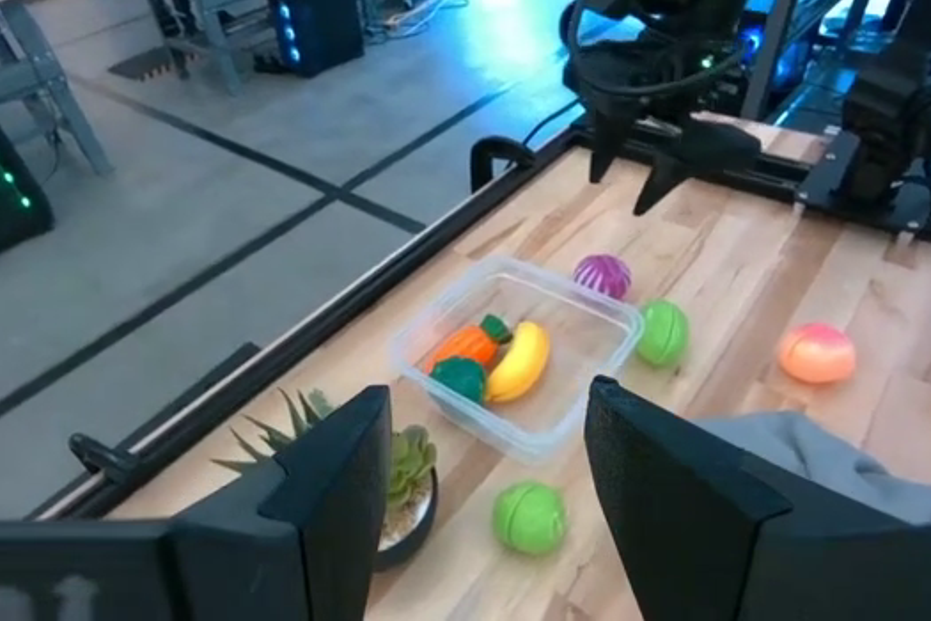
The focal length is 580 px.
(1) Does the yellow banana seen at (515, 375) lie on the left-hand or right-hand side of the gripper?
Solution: right
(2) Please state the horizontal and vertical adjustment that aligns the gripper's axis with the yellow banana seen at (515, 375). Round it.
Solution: Aligning the claw with the yellow banana seen at (515, 375) in the gripper frame takes 2 inches right and 7 inches down.
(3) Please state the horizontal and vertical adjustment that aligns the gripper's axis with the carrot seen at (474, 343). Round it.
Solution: To line the gripper up with the carrot seen at (474, 343) in its own frame, it should move 1 inch right and 6 inches down.
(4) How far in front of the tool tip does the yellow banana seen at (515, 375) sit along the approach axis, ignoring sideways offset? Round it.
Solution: The yellow banana seen at (515, 375) is 14 inches ahead.
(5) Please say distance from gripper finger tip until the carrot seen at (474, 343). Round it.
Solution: 16 inches.
